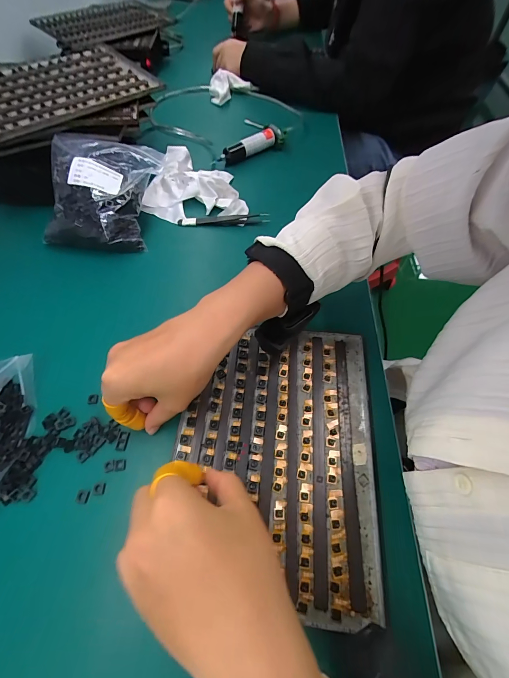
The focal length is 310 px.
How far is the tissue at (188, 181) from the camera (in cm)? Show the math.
Edges: (140, 208), (248, 208)
Actual span ≈ 16.5 cm
Span in the image = 248 - 140 = 108 px
Depth = focal length × actual span / span in the image = 310 × 16.5 / 108 = 47.4 cm
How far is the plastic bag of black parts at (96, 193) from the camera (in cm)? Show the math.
Edges: (108, 139), (97, 250)
Actual span ≈ 14.9 cm
Span in the image = √((108 - 97)² + (250 - 139)²) = 112 px
Depth = focal length × actual span / span in the image = 310 × 14.9 / 112 = 41.2 cm
